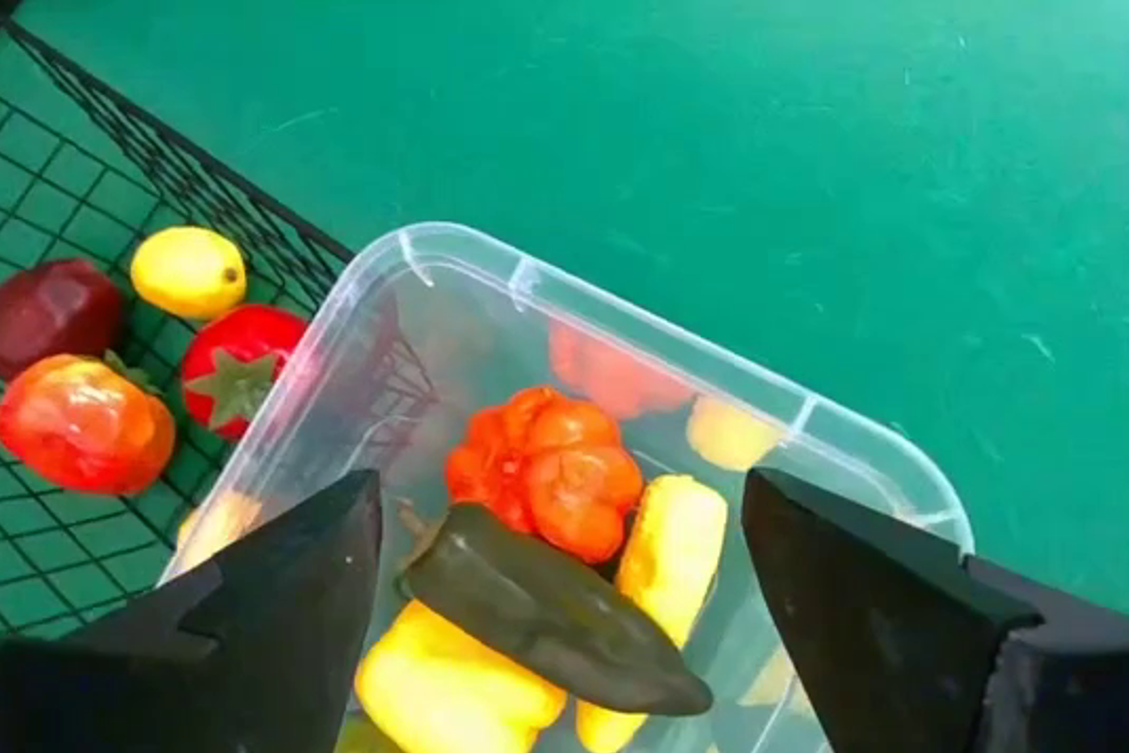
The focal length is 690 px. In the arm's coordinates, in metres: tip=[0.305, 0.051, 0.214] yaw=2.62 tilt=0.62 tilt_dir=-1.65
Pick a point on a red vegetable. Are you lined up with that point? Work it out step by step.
Red vegetable: at (49, 315)
Spot straight below the gripper: (662, 509)
Gap right in the image: about -0.306 m
Gap up in the image: about 0.097 m
Image right, in the arm's axes = (cos(yaw), sin(yaw)) = (cos(2.62), sin(2.62)) = (-0.867, 0.498)
Image up, in the arm's axes = (-sin(yaw), cos(yaw)) = (-0.498, -0.867)
Move = gap right * image right + gap up * image up = -0.306 * (-0.867, 0.498) + 0.097 * (-0.498, -0.867) = (0.217, -0.236) m
Target = tip + move = (0.305, 0.051) + (0.217, -0.236) = (0.522, -0.185) m
Length of the move = sqrt(0.217^2 + (-0.236)^2) = 0.321 m
Lined up (within 0.02 m)? 0.321 >= 0.02, so no
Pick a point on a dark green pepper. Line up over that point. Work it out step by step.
Dark green pepper: at (520, 593)
Spot straight below the gripper: (662, 509)
Gap right in the image: about -0.040 m
Gap up in the image: about -0.027 m
Image right, in the arm's axes = (cos(yaw), sin(yaw)) = (cos(2.62), sin(2.62)) = (-0.867, 0.498)
Image up, in the arm's axes = (-sin(yaw), cos(yaw)) = (-0.498, -0.867)
Move = gap right * image right + gap up * image up = -0.040 * (-0.867, 0.498) + (-0.027) * (-0.498, -0.867) = (0.048, 0.003) m
Target = tip + move = (0.305, 0.051) + (0.048, 0.003) = (0.353, 0.054) m
Length of the move = sqrt(0.048^2 + 0.003^2) = 0.048 m
Lined up to begin with (within 0.02 m)? 0.048 >= 0.02, so no
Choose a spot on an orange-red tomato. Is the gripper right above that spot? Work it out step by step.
Orange-red tomato: at (83, 425)
Spot straight below the gripper: (662, 509)
Gap right in the image: about -0.255 m
Gap up in the image: about 0.036 m
Image right, in the arm's axes = (cos(yaw), sin(yaw)) = (cos(2.62), sin(2.62)) = (-0.867, 0.498)
Image up, in the arm's axes = (-sin(yaw), cos(yaw)) = (-0.498, -0.867)
Move = gap right * image right + gap up * image up = -0.255 * (-0.867, 0.498) + 0.036 * (-0.498, -0.867) = (0.203, -0.158) m
Target = tip + move = (0.305, 0.051) + (0.203, -0.158) = (0.508, -0.107) m
Length of the move = sqrt(0.203^2 + (-0.158)^2) = 0.257 m
Lined up (within 0.02 m)? 0.257 >= 0.02, so no
